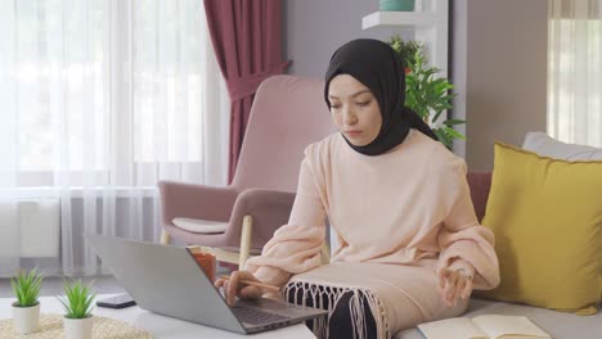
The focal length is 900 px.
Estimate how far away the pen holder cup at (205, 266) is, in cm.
201.7
